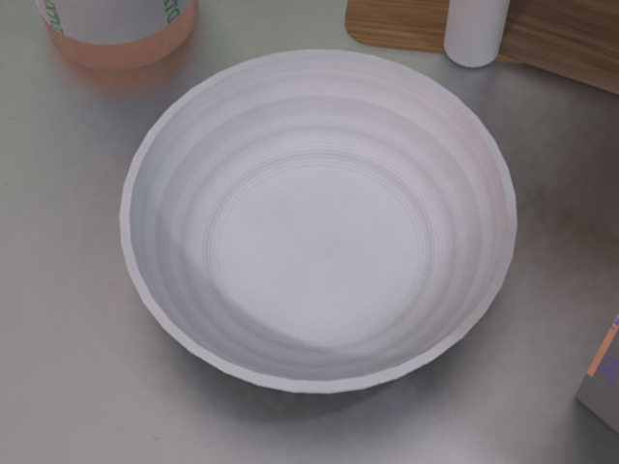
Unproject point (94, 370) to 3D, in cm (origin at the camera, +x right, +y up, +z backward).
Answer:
(-6.9, -4.4, -35.6)

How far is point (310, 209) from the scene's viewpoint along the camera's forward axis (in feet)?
1.25

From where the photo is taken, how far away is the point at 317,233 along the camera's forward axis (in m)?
0.38

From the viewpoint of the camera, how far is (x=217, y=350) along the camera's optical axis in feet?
1.11

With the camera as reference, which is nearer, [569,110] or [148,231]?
[148,231]

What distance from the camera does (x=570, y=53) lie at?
0.41 metres

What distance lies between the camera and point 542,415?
347mm

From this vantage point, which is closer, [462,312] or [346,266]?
[462,312]

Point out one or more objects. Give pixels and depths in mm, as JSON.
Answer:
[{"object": "bowl", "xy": [318, 220], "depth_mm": 378}]

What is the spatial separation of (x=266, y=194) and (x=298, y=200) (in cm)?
1.1

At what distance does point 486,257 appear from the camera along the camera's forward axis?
34.9cm

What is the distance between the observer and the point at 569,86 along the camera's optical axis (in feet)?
1.34

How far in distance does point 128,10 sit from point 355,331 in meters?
0.14

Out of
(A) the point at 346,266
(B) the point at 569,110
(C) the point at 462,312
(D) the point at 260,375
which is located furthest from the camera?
(B) the point at 569,110

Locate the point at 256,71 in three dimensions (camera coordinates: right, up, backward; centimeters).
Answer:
(-1.8, 5.4, -37.6)

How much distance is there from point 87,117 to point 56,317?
0.263 feet

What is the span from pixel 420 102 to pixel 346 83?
2.6 cm

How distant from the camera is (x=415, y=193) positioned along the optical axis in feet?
1.24
